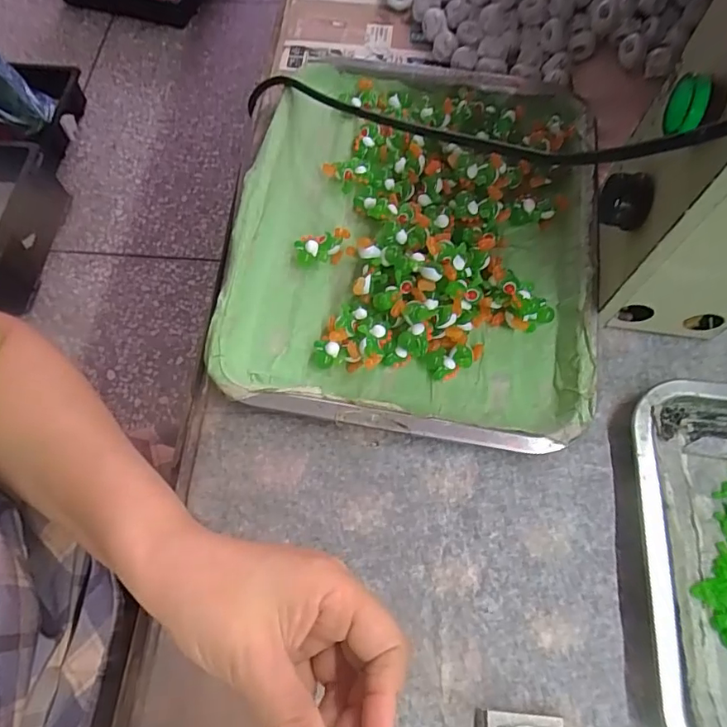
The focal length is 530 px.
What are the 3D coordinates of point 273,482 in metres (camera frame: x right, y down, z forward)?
(-0.054, 0.072, 0.319)

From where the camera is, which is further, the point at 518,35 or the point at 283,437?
the point at 518,35

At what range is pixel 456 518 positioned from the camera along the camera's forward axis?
1.026 feet

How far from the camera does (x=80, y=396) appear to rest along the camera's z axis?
0.295 m

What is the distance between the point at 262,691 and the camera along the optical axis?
0.194m

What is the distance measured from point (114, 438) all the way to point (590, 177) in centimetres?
35.6

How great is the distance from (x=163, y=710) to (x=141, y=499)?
4.83 inches

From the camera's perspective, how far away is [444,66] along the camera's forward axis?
433 mm

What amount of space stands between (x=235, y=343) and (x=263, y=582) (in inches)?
6.70

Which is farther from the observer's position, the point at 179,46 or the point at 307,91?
the point at 179,46

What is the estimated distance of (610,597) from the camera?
29.6 centimetres

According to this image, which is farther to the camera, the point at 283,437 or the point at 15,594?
the point at 283,437

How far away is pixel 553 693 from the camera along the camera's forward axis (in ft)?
0.909

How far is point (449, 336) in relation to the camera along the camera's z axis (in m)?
0.339

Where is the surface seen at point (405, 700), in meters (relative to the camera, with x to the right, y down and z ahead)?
(0.022, 0.176, 0.275)

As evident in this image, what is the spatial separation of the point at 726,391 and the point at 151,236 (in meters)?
1.284

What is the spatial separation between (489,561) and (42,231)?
1.450 metres

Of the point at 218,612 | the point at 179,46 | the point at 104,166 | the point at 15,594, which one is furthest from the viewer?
the point at 179,46

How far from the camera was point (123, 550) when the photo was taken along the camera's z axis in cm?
22.7

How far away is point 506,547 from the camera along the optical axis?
1.004 ft

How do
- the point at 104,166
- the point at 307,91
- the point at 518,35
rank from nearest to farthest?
1. the point at 307,91
2. the point at 518,35
3. the point at 104,166

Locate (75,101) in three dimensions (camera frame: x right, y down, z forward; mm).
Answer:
(-787, -717, 1444)

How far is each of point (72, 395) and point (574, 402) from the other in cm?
29.4
